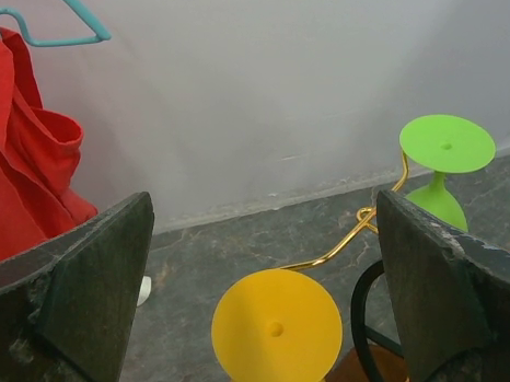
If this photo were mirrored left to right, would the green disc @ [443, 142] end up on the left half? yes
I want a half-size crop that excludes the green disc. Which half do I discard, left or right? right
